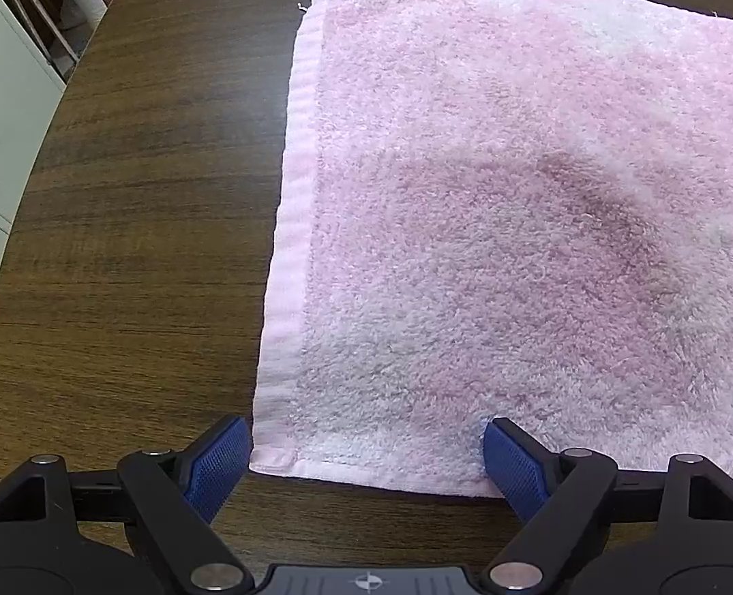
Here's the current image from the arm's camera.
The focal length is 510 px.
The surface at (546, 392) has a depth from the camera of 6.3 in.
The surface at (0, 412) and the surface at (402, 563) sit about 7.2 in from each other.
The estimated depth of the surface at (402, 563) from the camera is 5.9 in.
